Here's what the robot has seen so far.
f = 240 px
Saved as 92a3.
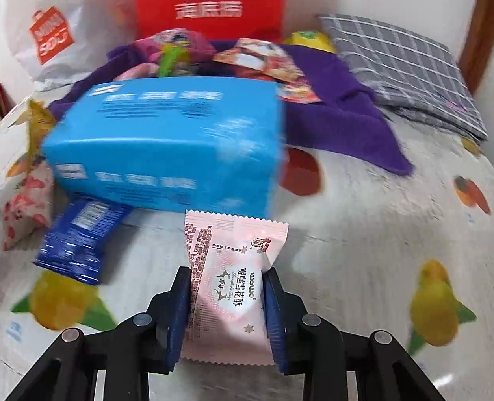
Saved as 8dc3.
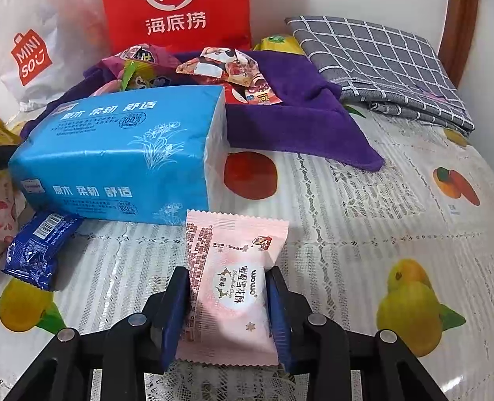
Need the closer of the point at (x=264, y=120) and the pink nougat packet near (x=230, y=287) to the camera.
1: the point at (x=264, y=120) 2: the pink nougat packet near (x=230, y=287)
2
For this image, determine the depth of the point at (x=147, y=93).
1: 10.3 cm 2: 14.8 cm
2
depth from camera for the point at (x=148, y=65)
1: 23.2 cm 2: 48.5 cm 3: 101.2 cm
1
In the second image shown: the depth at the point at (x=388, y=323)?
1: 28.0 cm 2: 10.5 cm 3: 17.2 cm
2
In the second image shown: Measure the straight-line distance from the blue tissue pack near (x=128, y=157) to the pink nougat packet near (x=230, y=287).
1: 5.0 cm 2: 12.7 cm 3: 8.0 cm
3
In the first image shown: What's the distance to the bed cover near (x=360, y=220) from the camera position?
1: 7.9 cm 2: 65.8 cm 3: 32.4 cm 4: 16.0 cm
4
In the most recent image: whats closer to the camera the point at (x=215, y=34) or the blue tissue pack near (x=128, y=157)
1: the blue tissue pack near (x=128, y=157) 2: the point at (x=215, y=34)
1
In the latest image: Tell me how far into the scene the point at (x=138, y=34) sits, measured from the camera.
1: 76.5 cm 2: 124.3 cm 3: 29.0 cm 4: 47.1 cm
3
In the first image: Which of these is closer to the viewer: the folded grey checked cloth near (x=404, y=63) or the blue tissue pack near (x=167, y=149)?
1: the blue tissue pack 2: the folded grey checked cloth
1
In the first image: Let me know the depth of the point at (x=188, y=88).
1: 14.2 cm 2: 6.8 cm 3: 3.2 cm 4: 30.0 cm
1
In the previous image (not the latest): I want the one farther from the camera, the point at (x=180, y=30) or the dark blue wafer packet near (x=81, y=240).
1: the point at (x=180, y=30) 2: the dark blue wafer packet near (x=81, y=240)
1
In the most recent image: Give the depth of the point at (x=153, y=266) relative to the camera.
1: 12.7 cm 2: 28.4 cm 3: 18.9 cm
1
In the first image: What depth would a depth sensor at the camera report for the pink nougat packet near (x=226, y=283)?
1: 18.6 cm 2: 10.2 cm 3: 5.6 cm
2
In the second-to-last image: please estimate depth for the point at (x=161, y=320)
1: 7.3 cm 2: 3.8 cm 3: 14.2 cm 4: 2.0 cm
1
